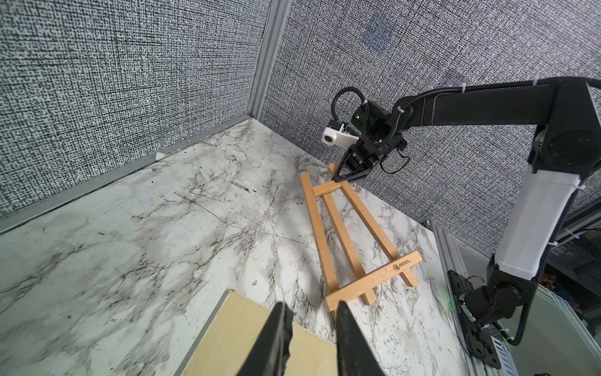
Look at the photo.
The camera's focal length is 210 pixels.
**Tell me the sideways offset of the easel relative to the end effector.**
right 0.088 m

**Is the easel still farther away than 0.13 m along the line the tool tip is pointing?**
yes

